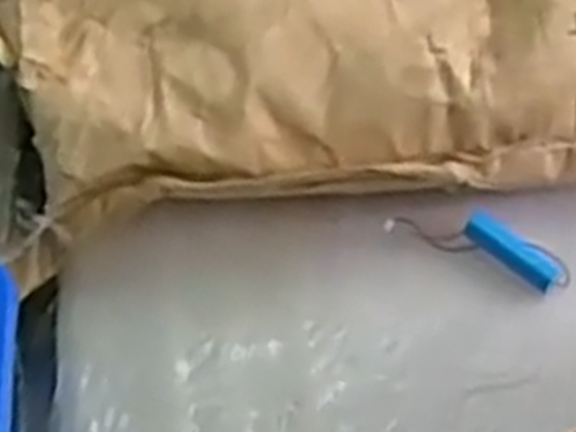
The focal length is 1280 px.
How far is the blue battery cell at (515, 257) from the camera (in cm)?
60.8
